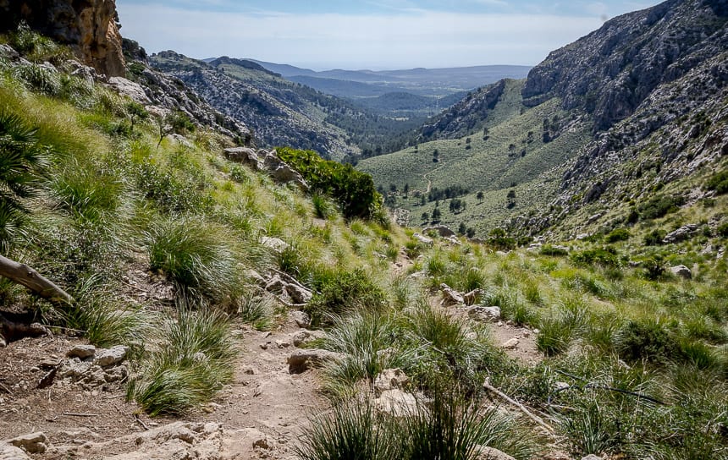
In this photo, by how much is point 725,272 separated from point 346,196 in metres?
20.6

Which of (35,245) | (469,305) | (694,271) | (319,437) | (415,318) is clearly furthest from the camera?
(694,271)

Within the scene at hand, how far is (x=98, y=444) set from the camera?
2.79 meters

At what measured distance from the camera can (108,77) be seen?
18.5 meters

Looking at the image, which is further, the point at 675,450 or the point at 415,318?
the point at 415,318

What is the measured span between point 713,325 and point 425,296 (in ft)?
24.7

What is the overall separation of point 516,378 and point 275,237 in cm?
529

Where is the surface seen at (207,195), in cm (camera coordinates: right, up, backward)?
(-315, 69, -821)

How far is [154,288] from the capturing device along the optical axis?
508cm

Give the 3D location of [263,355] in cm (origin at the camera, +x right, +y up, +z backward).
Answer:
(-121, -151, -489)

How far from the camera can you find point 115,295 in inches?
175

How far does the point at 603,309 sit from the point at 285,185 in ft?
33.4

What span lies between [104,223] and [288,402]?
11.1 ft

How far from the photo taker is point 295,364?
4.55m

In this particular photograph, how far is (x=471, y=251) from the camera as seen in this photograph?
50.9 feet

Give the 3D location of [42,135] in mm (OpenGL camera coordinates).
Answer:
(-4699, 1381, -5949)

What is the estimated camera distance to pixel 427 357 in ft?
15.0

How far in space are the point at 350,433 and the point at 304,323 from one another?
3455mm

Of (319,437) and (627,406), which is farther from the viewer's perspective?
(627,406)

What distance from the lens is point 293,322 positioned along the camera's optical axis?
19.4 feet

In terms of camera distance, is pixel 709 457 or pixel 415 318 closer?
pixel 709 457

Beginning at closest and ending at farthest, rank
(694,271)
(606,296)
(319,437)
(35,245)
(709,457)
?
1. (319,437)
2. (709,457)
3. (35,245)
4. (606,296)
5. (694,271)

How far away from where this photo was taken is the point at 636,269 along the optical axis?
742 inches
